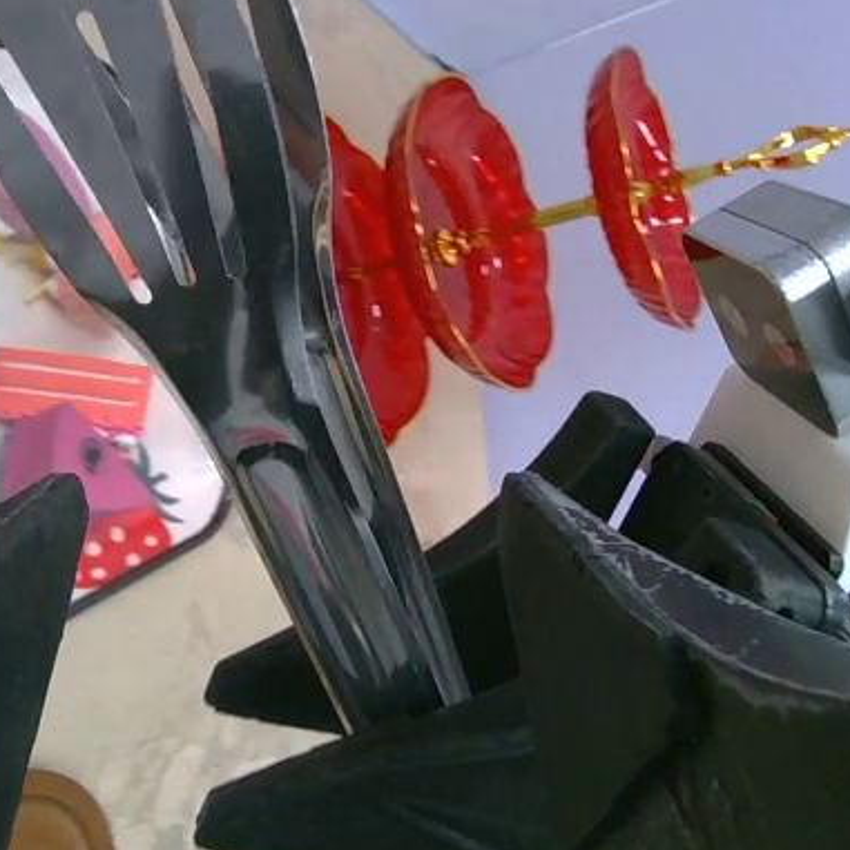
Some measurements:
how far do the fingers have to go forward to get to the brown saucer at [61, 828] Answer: ~0.014 m
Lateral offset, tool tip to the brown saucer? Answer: left: 0.109 m
